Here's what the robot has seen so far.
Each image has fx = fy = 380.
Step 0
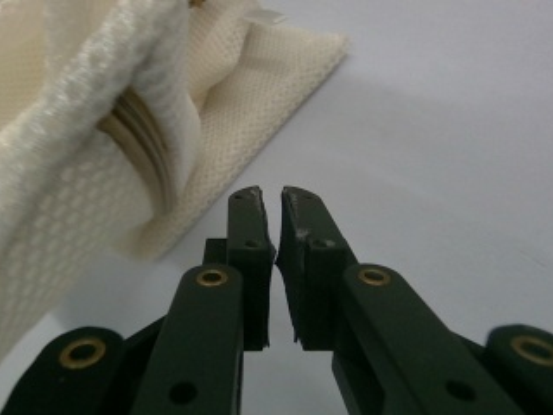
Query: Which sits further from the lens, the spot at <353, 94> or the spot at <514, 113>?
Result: The spot at <353, 94>
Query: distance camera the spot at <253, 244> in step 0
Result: ~3.3 in
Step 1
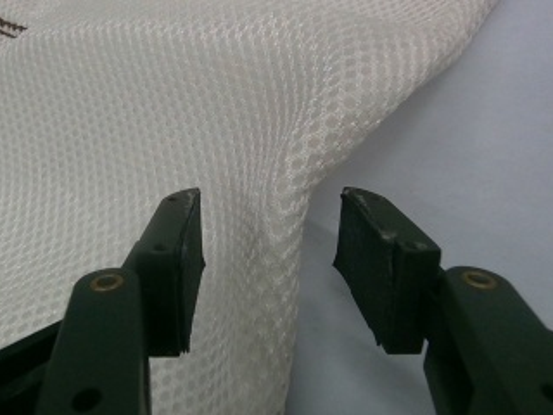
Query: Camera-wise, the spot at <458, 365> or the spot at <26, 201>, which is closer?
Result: The spot at <458, 365>
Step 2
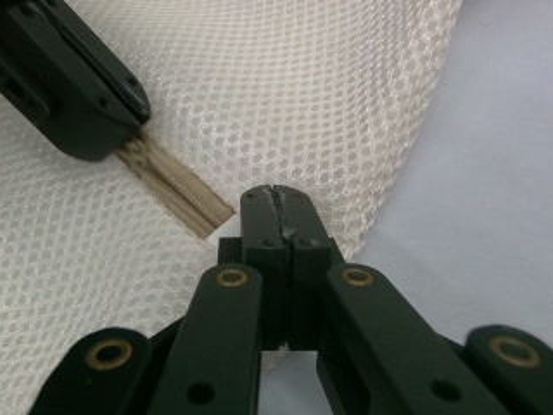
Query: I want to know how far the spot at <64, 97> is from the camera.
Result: ~4.1 in
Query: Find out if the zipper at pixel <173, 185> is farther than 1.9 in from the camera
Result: Yes
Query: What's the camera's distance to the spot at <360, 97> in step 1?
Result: ~4.1 in
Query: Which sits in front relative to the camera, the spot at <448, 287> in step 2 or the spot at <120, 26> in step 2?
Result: The spot at <448, 287> in step 2
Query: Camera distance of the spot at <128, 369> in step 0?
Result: ~2.3 in
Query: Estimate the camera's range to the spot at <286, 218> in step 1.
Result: ~3.7 in
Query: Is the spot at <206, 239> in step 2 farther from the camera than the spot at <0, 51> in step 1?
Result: No
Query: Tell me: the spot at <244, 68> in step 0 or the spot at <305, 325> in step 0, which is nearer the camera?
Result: The spot at <305, 325> in step 0
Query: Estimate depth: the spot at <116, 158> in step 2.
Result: ~4.8 in
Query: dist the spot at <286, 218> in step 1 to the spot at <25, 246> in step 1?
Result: ~3.6 in
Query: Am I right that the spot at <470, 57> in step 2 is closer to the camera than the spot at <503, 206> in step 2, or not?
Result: No
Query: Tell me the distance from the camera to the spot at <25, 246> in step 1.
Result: ~4.7 in
